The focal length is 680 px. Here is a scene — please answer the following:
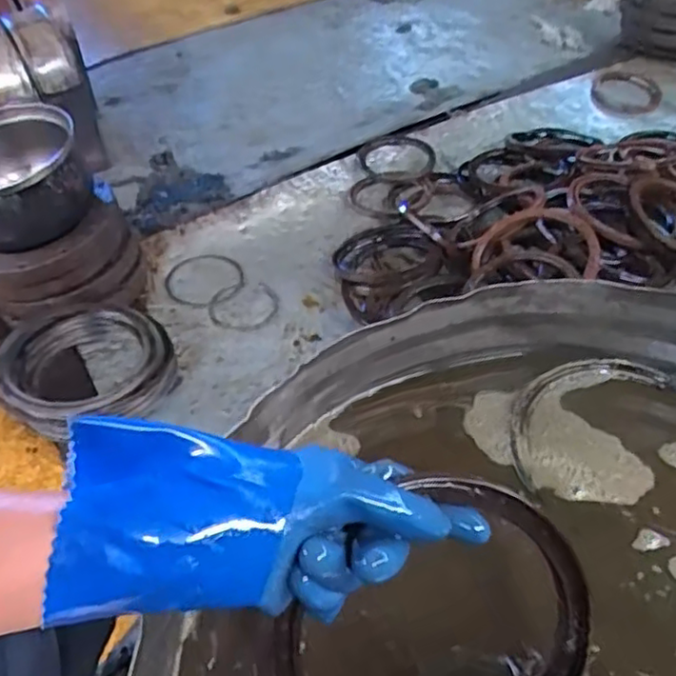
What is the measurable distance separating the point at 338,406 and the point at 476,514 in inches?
8.42

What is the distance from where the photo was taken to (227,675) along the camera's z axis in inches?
17.43

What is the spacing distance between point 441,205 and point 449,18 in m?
0.973

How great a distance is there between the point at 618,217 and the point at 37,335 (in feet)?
2.957

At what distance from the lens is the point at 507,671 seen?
439mm

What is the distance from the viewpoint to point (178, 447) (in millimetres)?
328

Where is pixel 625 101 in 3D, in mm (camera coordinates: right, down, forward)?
(669, -551, 1575)

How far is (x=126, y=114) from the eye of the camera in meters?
1.597

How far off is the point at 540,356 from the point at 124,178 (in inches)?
39.91

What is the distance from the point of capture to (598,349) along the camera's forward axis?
601 mm

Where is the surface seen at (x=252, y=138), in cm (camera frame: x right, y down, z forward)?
(-18.8, -43.9, 148.7)

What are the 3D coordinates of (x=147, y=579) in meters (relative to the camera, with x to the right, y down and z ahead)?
(-0.090, 0.114, 0.320)

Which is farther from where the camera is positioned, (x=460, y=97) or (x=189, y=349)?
(x=460, y=97)

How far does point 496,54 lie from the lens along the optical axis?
1867mm

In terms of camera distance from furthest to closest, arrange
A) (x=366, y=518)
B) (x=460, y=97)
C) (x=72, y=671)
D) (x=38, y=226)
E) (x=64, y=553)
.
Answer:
1. (x=460, y=97)
2. (x=38, y=226)
3. (x=72, y=671)
4. (x=366, y=518)
5. (x=64, y=553)

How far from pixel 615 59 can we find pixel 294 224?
1.079 meters

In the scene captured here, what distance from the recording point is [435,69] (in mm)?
1762

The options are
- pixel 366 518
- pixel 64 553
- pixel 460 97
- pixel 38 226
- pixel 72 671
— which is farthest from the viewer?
pixel 460 97

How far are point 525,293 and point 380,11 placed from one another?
173.0 centimetres

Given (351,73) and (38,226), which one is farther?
(351,73)

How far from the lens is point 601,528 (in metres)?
0.506

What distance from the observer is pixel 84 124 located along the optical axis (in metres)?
1.331

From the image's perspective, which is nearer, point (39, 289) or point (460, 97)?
point (39, 289)
